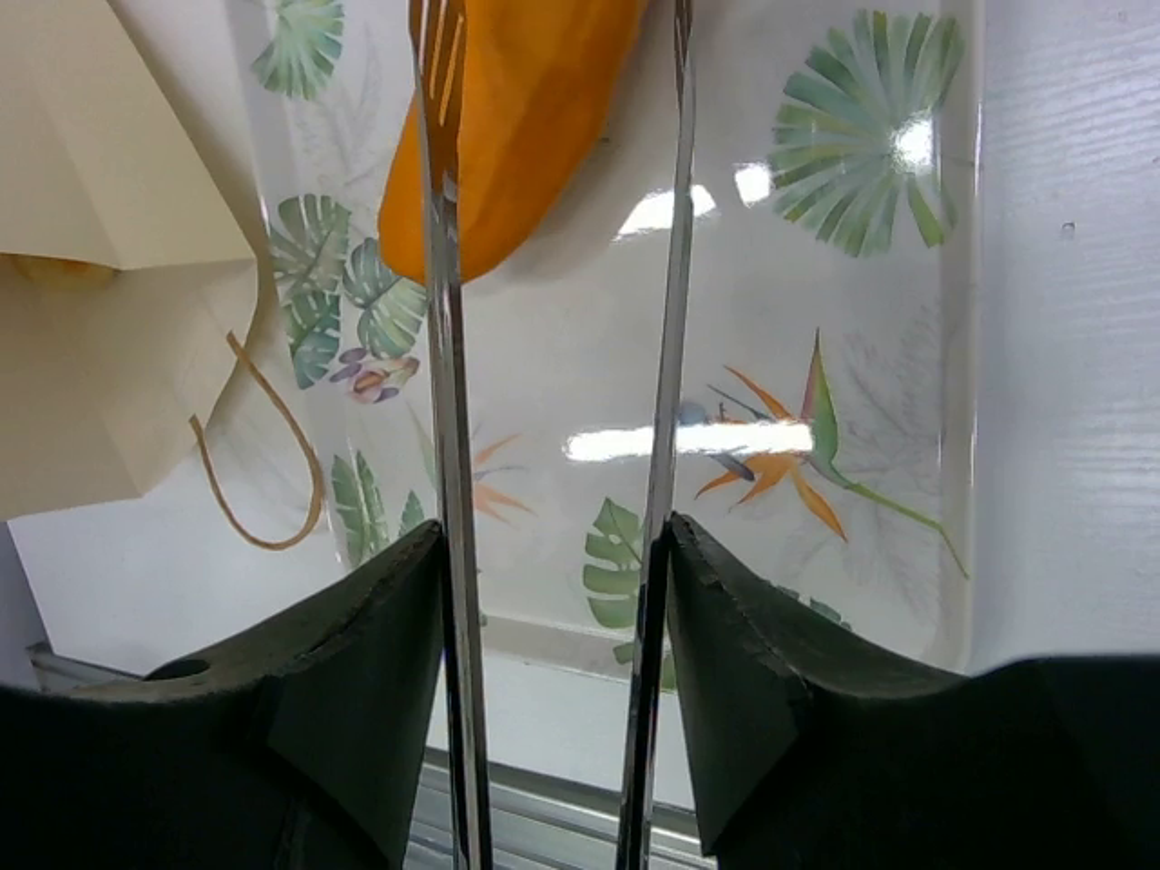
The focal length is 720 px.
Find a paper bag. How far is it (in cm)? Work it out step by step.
Position in the image: (106, 370)
Endpoints: (128, 40), (128, 497)
Span in pixels = 497 - 40 = 457 px
Actual span ≈ 26.9 cm
Depth = focal length * actual span / span in pixels = 720 * 26.9 / 457 = 42.4 cm
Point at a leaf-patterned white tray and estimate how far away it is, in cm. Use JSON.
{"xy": [836, 252], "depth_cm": 23.2}
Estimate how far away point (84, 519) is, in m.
0.563
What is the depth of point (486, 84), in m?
0.214
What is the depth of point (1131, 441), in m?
0.208
